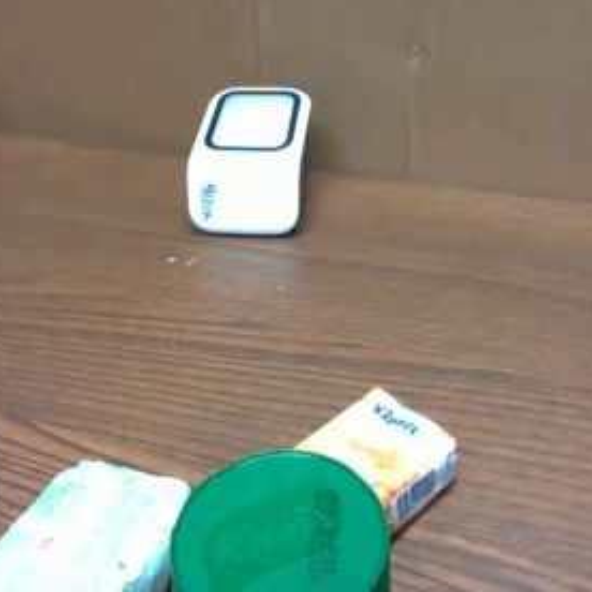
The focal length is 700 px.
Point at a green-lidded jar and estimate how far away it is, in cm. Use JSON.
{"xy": [282, 530], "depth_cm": 20.6}
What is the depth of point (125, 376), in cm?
40.3
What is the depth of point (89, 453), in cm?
34.8
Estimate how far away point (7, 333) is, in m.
0.444
